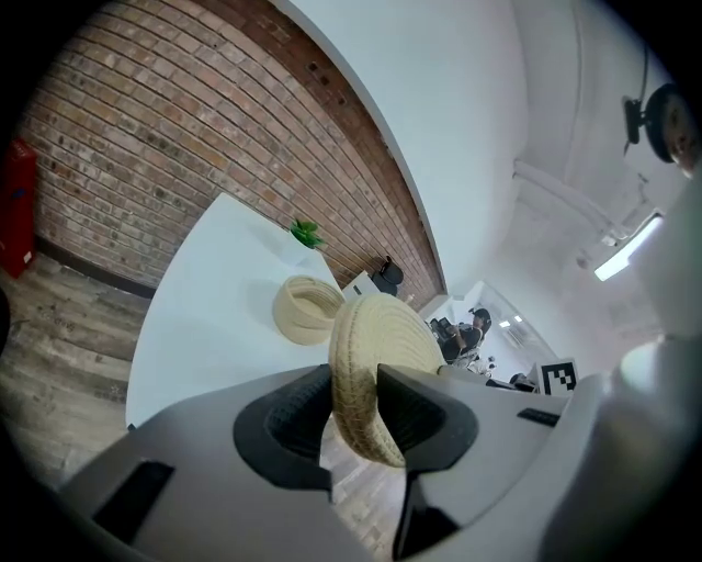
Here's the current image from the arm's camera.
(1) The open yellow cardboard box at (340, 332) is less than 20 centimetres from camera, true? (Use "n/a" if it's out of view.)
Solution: n/a
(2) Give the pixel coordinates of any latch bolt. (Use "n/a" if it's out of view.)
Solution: n/a
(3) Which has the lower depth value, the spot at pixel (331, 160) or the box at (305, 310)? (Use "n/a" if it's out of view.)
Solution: The box at (305, 310)
